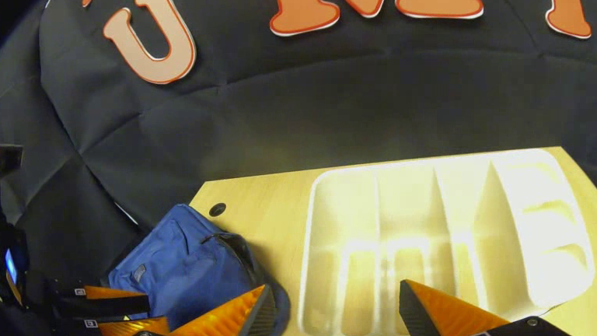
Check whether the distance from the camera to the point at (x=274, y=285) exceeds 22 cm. yes
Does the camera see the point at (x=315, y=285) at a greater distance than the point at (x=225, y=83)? no
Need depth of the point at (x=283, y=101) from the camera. roughly 45.7 cm
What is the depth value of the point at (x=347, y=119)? roughly 45.2 cm
